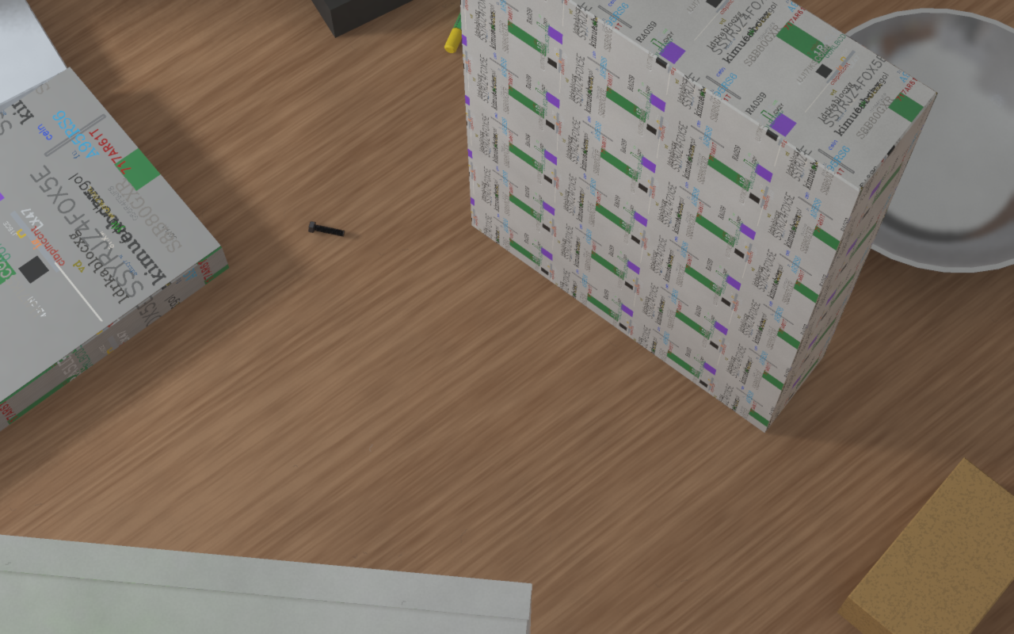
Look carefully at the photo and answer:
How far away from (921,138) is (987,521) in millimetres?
240

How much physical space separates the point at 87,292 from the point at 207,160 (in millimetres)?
113

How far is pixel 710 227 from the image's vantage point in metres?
0.781

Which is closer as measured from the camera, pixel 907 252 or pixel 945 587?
pixel 945 587

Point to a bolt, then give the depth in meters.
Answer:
(325,229), 0.974 meters

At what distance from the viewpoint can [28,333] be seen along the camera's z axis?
925 mm

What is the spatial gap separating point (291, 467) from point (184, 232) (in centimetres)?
14.4

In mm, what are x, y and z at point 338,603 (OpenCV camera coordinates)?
(-55, 94, 565)

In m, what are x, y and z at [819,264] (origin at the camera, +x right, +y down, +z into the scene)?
(0.134, -0.023, 0.740)

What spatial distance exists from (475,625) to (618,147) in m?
0.288

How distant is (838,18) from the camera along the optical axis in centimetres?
103.3

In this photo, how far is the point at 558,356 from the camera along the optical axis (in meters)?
0.947

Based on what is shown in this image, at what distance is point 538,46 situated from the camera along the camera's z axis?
0.756m

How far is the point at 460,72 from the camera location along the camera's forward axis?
1020mm

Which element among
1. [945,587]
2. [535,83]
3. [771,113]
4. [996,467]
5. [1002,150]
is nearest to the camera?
[771,113]

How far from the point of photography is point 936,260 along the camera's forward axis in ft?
3.105

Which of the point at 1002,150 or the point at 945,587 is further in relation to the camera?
the point at 1002,150

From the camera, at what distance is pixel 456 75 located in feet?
3.342
